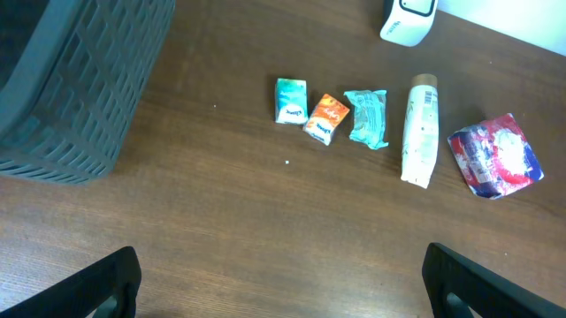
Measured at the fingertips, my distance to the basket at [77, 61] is 24 centimeters.
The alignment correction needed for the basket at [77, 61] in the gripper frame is 17 centimeters to the left and 4 centimeters up.
